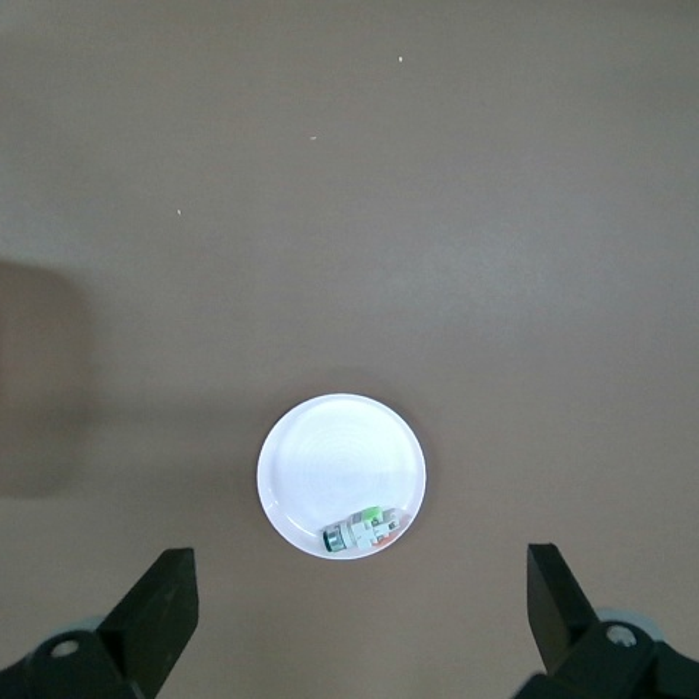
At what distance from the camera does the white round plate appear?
It's roughly 627 millimeters from the lens.
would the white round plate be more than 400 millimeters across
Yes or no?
No.
